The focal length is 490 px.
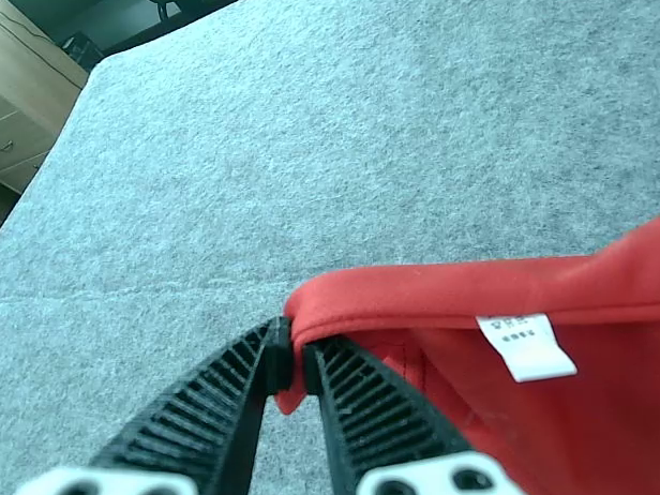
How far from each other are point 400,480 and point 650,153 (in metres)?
0.181

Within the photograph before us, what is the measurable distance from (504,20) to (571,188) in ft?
0.397

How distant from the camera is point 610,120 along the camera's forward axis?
0.210 metres

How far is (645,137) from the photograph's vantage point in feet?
0.652

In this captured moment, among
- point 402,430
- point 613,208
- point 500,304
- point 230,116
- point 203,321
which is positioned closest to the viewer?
point 402,430

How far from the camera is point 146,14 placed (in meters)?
1.874

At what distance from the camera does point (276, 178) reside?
29.4cm

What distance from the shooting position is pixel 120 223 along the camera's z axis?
35.1cm

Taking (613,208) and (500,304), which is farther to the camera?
(613,208)

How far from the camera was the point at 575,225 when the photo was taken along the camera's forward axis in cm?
19.3

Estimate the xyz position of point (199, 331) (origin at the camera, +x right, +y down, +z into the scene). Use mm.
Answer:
(-70, 45, 260)

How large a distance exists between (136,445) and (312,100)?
26.8 centimetres

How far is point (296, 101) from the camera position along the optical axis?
324mm

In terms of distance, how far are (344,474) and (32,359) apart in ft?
1.026

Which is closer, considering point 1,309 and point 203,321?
point 203,321

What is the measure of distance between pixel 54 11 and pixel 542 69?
2130mm

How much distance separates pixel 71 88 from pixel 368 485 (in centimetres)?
182.9

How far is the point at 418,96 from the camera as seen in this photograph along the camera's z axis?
0.892ft

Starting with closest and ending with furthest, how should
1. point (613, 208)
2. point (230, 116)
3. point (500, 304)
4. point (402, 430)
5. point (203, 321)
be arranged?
point (402, 430) < point (500, 304) < point (613, 208) < point (203, 321) < point (230, 116)

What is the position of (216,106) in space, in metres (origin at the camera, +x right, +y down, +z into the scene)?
(-0.086, -0.107, 0.369)

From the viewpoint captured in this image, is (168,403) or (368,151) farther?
(368,151)

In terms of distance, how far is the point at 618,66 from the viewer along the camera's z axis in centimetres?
22.1

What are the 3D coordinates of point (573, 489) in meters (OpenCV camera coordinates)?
(0.071, 0.070, 0.144)
